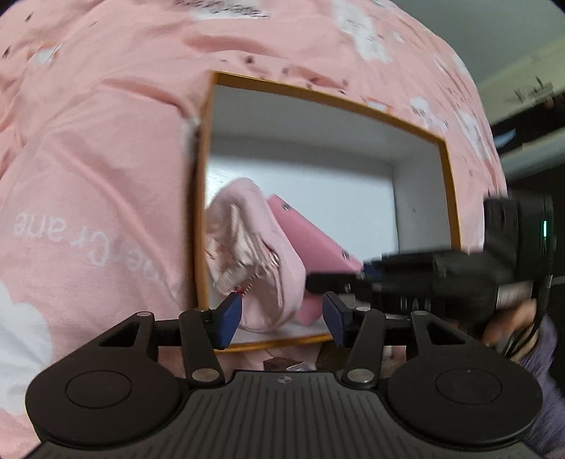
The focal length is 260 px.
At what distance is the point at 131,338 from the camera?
78 mm

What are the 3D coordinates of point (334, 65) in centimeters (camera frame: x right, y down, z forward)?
(8.1, -29.1, 37.2)

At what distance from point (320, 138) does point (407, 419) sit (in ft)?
0.97

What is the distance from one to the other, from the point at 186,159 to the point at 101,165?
0.08 meters

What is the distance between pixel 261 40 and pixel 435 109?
1.676ft

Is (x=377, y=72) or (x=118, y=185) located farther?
(x=377, y=72)

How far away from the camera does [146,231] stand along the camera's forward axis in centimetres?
18.6

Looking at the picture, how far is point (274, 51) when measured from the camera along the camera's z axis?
0.31 m

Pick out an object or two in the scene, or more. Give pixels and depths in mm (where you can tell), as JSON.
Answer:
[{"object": "pink cloth", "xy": [106, 159], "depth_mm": 156}, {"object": "soft pink pouch", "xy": [254, 254]}]

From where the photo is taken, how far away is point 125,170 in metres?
0.17

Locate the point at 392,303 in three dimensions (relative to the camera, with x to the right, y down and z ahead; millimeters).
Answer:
(76, 48, 173)

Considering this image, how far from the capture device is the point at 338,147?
1.026 ft

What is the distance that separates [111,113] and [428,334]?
0.809ft

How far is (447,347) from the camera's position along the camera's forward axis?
6.3cm

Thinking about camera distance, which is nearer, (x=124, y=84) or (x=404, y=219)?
(x=124, y=84)

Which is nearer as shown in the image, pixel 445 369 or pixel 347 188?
pixel 445 369

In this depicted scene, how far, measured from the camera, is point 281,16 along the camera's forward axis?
12.63 inches

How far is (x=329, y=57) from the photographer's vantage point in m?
0.37
